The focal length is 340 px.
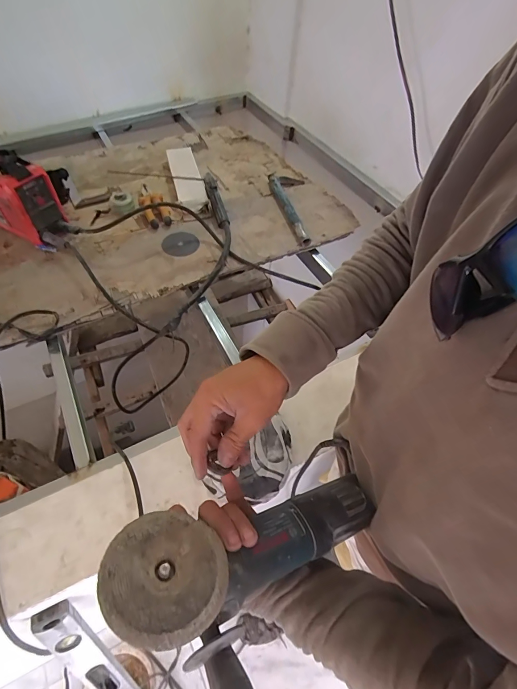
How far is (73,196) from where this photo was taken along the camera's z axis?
0.92 meters

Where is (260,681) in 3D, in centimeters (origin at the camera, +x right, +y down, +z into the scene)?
(0.3, 89.9, 87.1)

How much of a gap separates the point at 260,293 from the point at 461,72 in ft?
3.69

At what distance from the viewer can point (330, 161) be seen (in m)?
1.14

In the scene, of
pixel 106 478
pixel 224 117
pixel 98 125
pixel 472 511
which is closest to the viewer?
pixel 472 511

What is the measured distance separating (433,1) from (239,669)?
1202 millimetres

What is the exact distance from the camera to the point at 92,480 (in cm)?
53.2

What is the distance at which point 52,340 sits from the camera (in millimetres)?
701

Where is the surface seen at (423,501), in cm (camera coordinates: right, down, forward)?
(12.0, 11.5, 25.5)

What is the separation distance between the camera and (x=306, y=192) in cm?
102.1

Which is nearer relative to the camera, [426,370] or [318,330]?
[426,370]

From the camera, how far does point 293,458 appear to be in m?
0.57

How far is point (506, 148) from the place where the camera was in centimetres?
22.9

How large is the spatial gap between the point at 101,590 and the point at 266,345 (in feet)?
0.81

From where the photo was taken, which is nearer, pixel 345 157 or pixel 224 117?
pixel 345 157

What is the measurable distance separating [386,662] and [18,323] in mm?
776

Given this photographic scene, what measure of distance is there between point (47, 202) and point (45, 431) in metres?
1.78

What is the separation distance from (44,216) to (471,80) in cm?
102.5

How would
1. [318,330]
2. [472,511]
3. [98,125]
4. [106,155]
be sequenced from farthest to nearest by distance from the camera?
[98,125], [106,155], [318,330], [472,511]

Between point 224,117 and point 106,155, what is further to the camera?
point 224,117

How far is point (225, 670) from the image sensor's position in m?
0.24

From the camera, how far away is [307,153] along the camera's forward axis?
3.951ft

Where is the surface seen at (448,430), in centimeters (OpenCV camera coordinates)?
(12.5, 5.8, 23.4)
